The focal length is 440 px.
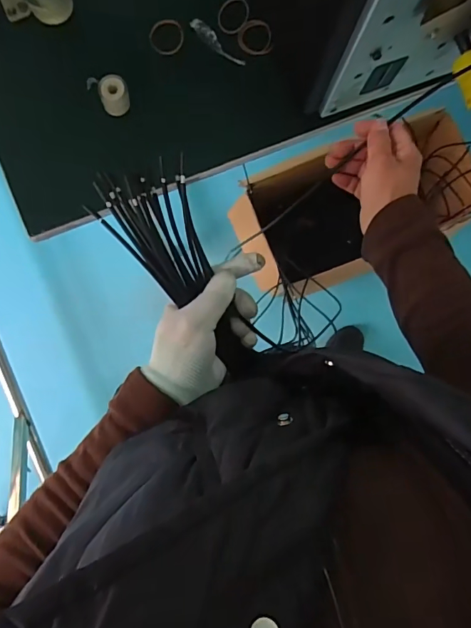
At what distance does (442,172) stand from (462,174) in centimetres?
6.3

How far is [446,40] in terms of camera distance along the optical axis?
0.449 m

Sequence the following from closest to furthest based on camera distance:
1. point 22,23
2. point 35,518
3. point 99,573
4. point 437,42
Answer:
point 99,573, point 35,518, point 437,42, point 22,23

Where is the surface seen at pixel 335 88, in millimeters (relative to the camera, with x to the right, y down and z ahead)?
(105, -236, 462)

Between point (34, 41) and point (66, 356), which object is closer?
point (34, 41)

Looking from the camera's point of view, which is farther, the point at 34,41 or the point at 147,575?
the point at 34,41

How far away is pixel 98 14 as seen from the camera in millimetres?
563

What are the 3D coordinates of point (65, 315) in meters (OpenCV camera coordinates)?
(-0.477, 0.004, 1.225)

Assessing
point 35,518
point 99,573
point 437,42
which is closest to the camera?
point 99,573

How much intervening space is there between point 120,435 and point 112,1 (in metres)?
0.545

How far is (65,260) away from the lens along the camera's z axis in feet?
4.099

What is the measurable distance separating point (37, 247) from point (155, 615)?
1.260 meters

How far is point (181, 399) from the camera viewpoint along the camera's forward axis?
13.38 inches

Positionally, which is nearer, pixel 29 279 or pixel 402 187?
pixel 402 187

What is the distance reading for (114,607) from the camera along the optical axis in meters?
0.108

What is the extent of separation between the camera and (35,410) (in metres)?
1.112

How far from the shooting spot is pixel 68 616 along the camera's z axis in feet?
0.342

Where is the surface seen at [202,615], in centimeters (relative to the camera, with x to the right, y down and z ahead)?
(-0.9, 8.4, 12.2)

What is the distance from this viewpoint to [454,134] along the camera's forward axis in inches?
40.37

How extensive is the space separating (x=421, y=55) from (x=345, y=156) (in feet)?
0.426

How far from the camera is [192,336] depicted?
337 millimetres

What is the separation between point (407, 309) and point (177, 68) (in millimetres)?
471

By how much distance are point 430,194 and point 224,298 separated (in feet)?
3.295
